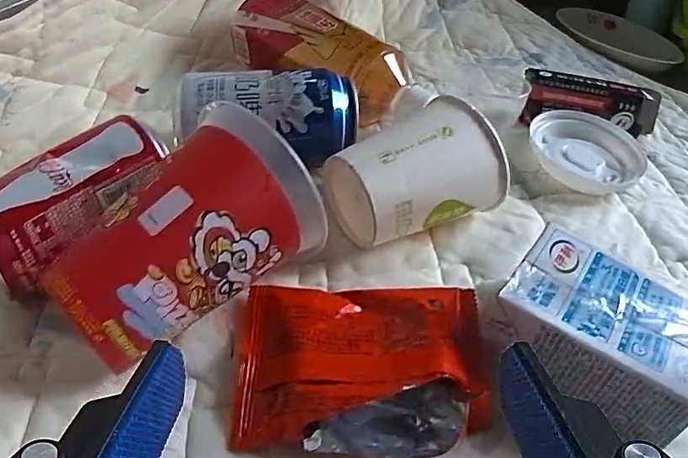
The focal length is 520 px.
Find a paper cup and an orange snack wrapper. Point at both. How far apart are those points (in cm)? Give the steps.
Paper cup: at (413, 179), depth ≈ 26.0 cm
Orange snack wrapper: at (353, 364), depth ≈ 20.6 cm
Difference across the image ≈ 8.5 cm
Depth difference = 26.0 - 20.6 = 5.4 cm
Straight-line distance = √(difference across the image² + depth difference²) = √(8.5² + 5.4²) = 10.1 cm
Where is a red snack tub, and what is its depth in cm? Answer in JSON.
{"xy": [181, 241], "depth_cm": 20.1}
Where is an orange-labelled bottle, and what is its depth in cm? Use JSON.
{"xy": [326, 39], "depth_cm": 36.9}
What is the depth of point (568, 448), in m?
0.077
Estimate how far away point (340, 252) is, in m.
0.286
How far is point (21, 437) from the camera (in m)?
0.181
